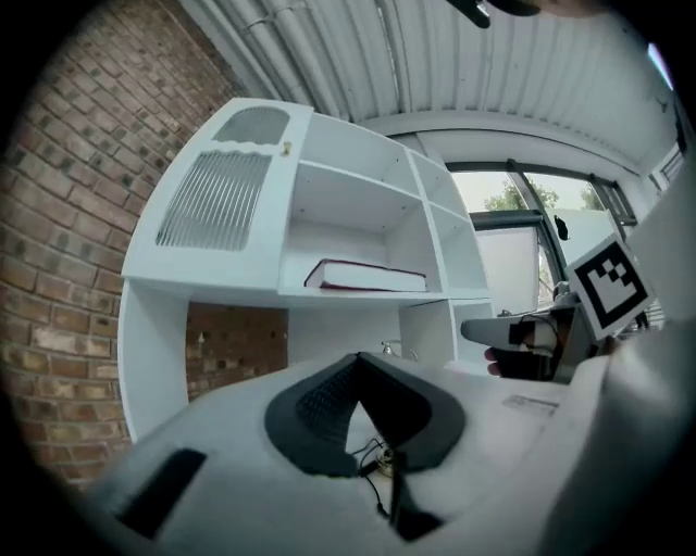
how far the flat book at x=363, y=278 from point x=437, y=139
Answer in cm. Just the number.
166.7
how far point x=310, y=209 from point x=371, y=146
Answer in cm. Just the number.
39.5
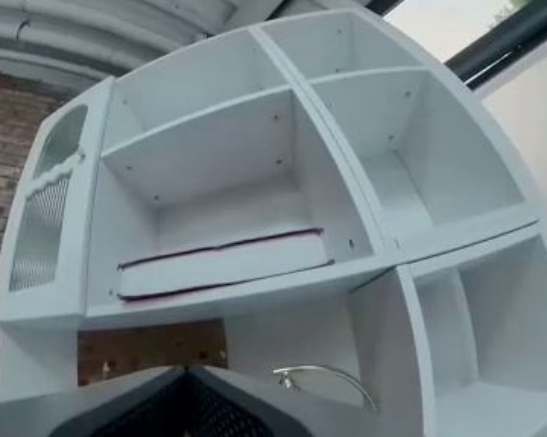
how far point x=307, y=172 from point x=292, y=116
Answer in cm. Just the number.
11.2
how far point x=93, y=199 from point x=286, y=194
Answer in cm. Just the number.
43.2
